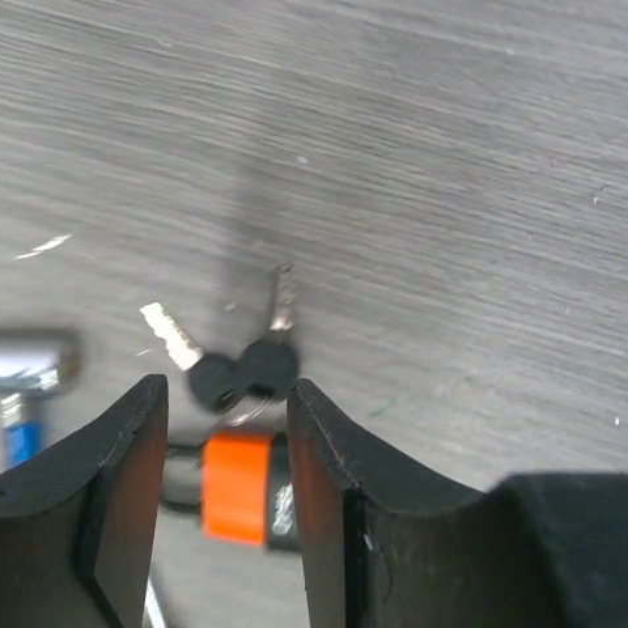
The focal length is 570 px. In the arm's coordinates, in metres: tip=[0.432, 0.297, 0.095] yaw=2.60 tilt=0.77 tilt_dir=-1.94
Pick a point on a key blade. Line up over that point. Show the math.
Key blade: pixel (182, 349)
Going straight down, the gripper lands at: (259, 343)
Offset right in the image ≈ -0.032 m
Offset up in the image ≈ -0.004 m
Image right, in the arm's axes = (cos(yaw), sin(yaw)) = (cos(2.60), sin(2.60)) = (-0.857, 0.516)
Image up, in the arm's axes = (-sin(yaw), cos(yaw)) = (-0.516, -0.857)
Move = offset right × image right + offset up × image up = -0.032 × (-0.857, 0.516) + (-0.004) × (-0.516, -0.857) = (0.029, -0.013) m
Goal = tip + move = (0.432, 0.297) + (0.029, -0.013) = (0.461, 0.284) m
Length of the move = √(0.029² + (-0.013)²) = 0.032 m
Lined up before the move (within 0.02 m)? 0.032 ≥ 0.02, so no
